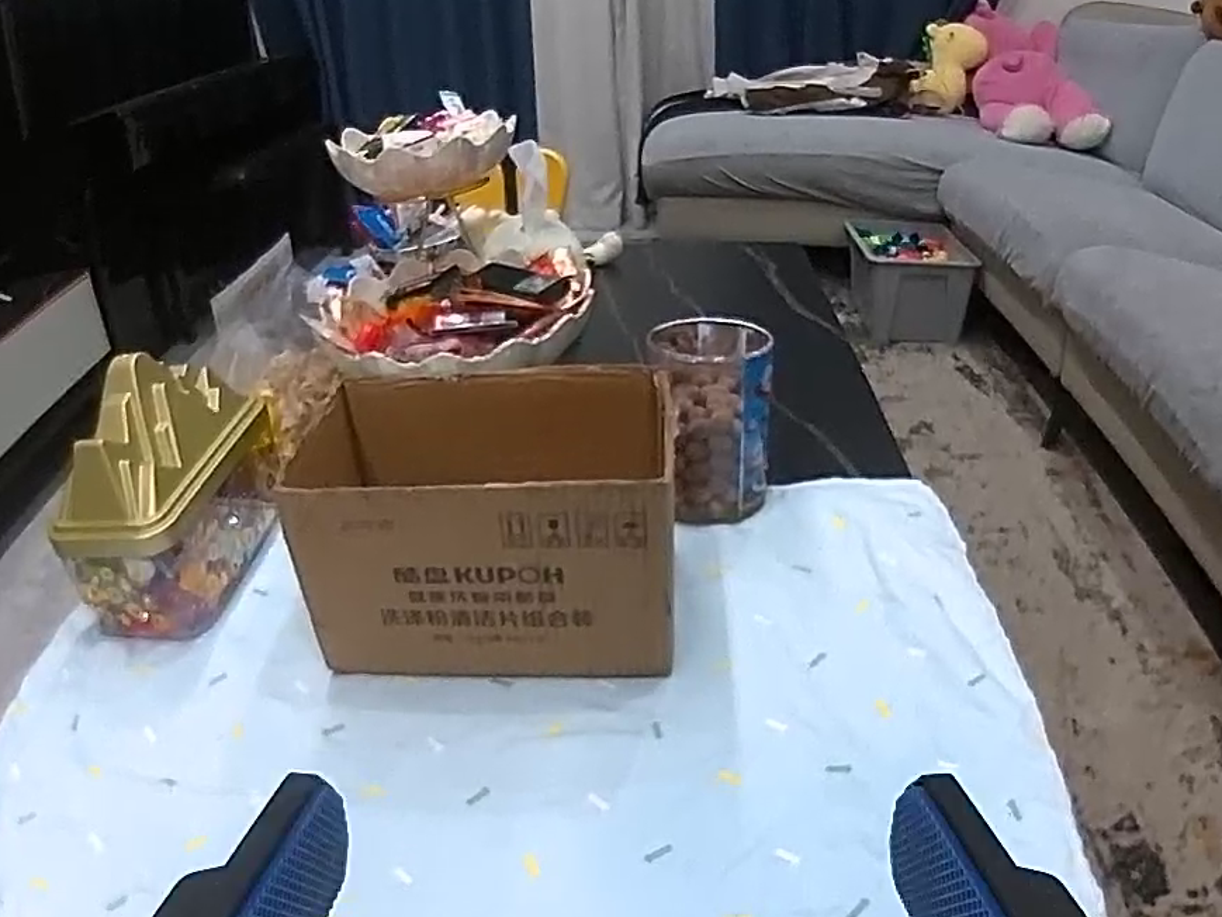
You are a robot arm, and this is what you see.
Q: If the gold lid were shoved to the left across the picture, would it head toward the middle or the edge?
A: The edge.
Q: Viewed in portrait after a clockwise quarter-turn, does the gold lid lie toward the bottom or top?
A: Top.
